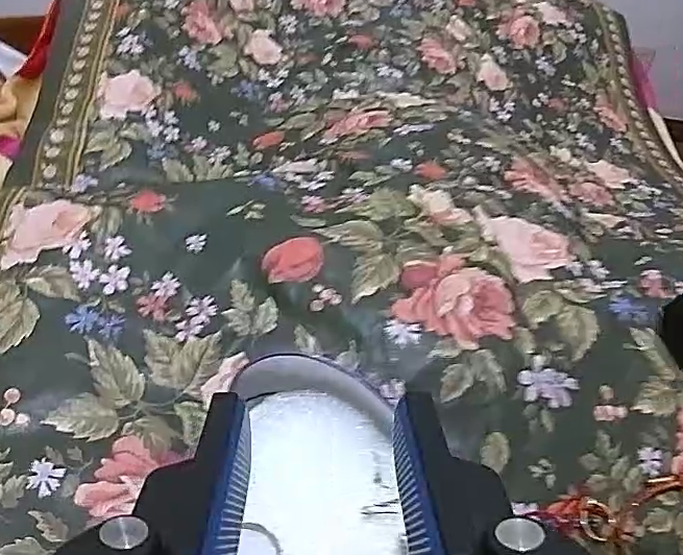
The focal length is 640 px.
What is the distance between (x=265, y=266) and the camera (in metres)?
0.292

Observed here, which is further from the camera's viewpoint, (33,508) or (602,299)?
(602,299)

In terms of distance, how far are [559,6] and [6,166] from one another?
0.712m

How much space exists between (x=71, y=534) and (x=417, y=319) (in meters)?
0.167

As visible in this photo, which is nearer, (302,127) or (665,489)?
(665,489)

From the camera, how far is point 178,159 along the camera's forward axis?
18.76 inches

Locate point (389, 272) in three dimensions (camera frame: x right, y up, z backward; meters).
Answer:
(0.022, 0.002, -0.295)

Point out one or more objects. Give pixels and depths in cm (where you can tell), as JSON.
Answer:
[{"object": "floral bedspread", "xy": [323, 123], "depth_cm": 52.3}, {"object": "thin metal ring", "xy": [258, 553]}]

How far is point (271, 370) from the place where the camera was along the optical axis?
0.235 m

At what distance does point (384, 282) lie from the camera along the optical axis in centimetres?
29.0

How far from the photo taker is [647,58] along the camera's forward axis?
65.69 inches

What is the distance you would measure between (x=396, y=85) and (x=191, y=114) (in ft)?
0.652

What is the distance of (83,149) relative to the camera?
1.503 ft

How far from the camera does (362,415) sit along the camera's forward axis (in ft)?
0.775

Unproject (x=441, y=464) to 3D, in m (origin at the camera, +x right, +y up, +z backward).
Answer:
(0.016, -0.030, -0.098)

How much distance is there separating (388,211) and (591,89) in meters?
0.553

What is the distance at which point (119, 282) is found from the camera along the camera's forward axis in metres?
0.284

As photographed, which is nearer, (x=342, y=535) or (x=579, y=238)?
(x=342, y=535)
